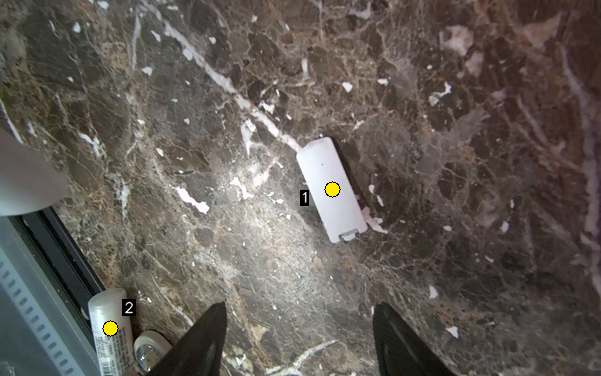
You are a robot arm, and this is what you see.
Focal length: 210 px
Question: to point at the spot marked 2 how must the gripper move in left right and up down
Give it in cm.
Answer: 16.1 to the left; 9.0 down

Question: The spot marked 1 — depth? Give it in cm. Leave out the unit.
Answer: 13.3

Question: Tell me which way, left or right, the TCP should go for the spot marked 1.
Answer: right

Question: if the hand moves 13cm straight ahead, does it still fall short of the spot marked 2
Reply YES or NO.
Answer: NO.

